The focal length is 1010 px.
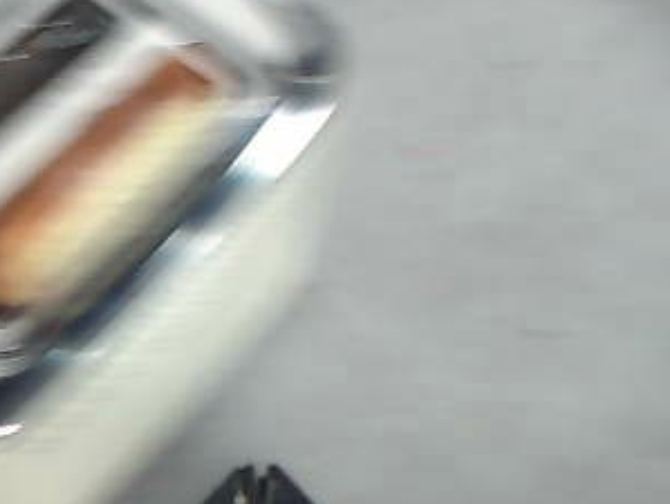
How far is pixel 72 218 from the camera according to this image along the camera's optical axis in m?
0.37

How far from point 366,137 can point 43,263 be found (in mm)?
308

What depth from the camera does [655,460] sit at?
1.806 ft

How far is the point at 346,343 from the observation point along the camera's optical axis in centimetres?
56.0

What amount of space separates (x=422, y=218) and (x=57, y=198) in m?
0.28

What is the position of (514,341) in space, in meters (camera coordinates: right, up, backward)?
(0.099, -0.050, -0.575)

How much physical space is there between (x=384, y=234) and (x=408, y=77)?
0.12m

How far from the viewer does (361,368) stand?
554 millimetres

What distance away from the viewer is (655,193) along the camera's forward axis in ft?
2.08

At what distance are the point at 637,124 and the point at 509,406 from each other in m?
0.22

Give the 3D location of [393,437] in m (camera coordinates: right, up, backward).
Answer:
(0.031, -0.098, -0.537)

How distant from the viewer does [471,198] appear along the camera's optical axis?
2.027 feet

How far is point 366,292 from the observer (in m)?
0.58

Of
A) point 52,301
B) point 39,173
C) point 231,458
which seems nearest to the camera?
point 52,301

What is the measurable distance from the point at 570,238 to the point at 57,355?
359mm

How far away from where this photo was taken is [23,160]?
38.1 centimetres

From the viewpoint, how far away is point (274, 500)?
116 millimetres

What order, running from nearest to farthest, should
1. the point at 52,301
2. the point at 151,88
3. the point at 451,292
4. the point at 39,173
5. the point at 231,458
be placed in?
the point at 52,301 → the point at 39,173 → the point at 151,88 → the point at 231,458 → the point at 451,292

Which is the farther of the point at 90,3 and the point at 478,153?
the point at 478,153

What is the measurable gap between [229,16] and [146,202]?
97 mm

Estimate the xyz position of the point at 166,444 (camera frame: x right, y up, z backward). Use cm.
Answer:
(-8.7, -10.0, -51.7)

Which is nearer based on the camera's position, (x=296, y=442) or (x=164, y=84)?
(x=164, y=84)
